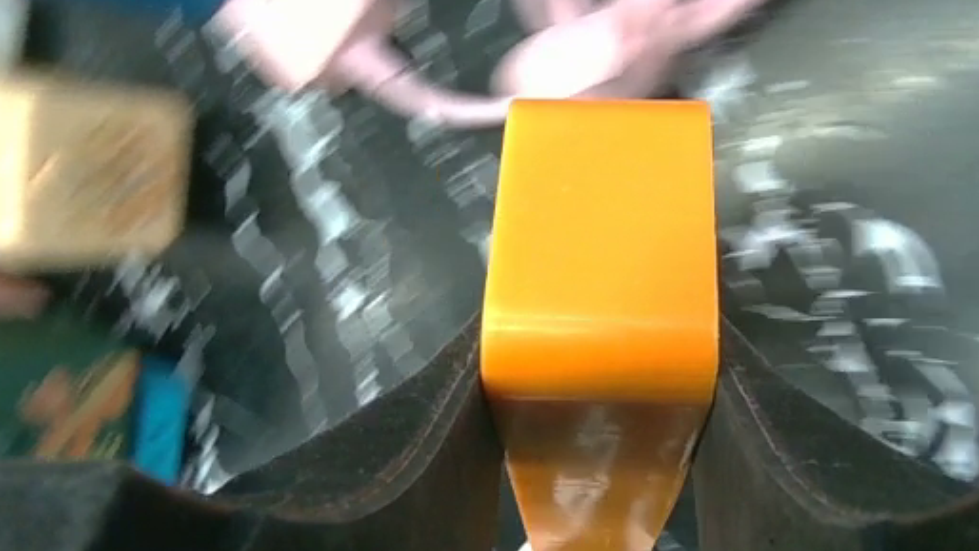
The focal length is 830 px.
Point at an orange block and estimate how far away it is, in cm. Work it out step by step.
Location: (599, 365)
Edges: (482, 334), (717, 334)
Size in pixels = 717 - 482 = 235 px
True size ~ 3.0 cm
Distance from the camera = focal length * true size / size in pixels = 830 * 3.0 / 235 = 10.6 cm
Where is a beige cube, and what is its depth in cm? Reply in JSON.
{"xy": [59, 153], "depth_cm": 27.5}
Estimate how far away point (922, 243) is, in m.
0.24
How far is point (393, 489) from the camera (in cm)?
7.1
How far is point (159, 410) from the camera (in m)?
0.32
